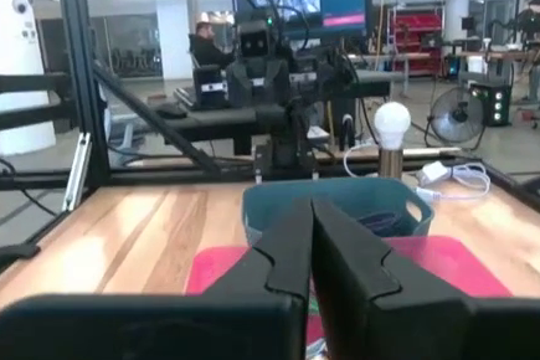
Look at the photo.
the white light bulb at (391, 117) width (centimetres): 5.4
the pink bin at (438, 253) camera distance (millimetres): 384
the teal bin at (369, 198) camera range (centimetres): 51.2
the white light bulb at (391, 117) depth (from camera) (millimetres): 639
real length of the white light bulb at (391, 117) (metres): 0.076
